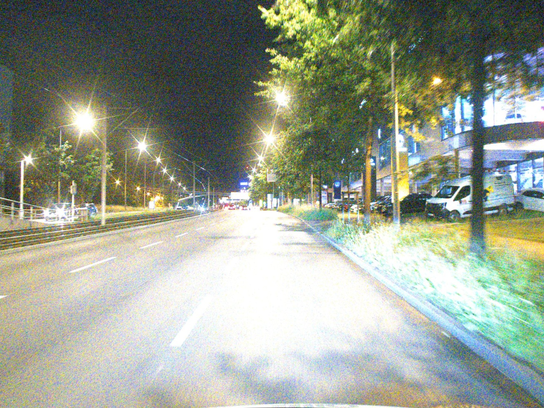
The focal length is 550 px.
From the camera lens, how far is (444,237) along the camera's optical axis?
503 inches

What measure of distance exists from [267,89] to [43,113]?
5092 centimetres

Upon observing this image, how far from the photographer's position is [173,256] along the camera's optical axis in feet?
48.9

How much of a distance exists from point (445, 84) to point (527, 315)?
299 inches

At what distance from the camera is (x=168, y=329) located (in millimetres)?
6520

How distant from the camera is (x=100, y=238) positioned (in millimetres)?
21762

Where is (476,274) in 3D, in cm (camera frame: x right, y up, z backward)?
(312, -102, -829)

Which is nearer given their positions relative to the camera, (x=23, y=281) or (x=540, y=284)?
(x=540, y=284)

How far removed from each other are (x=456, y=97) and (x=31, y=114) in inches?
2456

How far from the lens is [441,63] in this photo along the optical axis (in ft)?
38.8

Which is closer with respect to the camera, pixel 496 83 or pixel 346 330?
pixel 346 330

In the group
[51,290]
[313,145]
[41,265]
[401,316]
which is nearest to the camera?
[401,316]

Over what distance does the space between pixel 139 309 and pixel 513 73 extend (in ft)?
30.7

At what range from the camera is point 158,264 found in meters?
13.3

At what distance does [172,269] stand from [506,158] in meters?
44.6

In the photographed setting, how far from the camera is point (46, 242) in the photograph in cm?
1997

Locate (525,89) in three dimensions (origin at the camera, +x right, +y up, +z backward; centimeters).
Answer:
(573, 245, -1223)

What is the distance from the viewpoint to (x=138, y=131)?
117 feet

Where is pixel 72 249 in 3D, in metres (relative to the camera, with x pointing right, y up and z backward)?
(-5.90, -1.28, -16.40)

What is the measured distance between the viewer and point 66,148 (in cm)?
6646

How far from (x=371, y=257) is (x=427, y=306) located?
18.1 feet

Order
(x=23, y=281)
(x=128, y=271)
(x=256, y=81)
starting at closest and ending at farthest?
(x=23, y=281)
(x=128, y=271)
(x=256, y=81)
